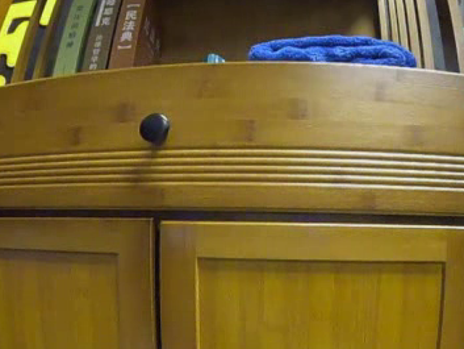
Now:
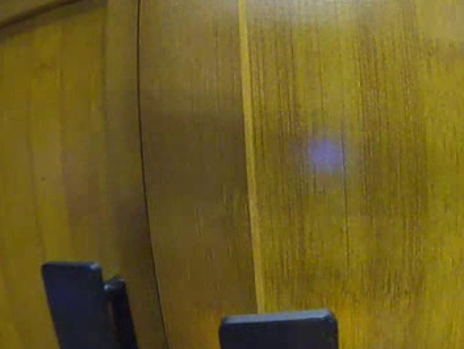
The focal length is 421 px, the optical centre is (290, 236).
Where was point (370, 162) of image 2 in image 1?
out of view
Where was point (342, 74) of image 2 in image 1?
[231, 338]
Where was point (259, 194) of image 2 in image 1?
out of view
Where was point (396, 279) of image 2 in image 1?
out of view
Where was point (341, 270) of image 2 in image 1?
out of view
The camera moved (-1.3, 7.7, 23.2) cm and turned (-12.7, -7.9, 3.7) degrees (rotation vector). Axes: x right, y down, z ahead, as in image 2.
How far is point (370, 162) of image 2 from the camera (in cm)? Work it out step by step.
In image 1: out of view, so can't triangulate
Estimated depth ≈ 12.9 cm
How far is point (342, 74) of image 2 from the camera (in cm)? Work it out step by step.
In image 1: (231, 338)
Lens distortion: too large to triangulate
Estimated depth ≈ 12.2 cm
